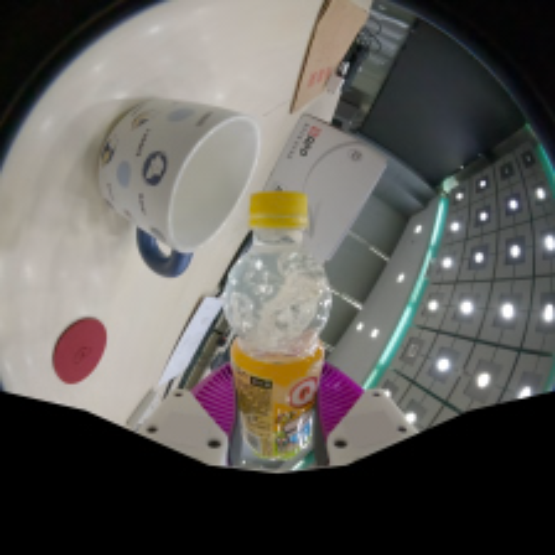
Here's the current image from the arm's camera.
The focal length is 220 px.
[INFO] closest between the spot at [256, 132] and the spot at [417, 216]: The spot at [256, 132].
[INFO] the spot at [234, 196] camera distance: 163 millimeters.
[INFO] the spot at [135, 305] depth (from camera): 227 millimeters.
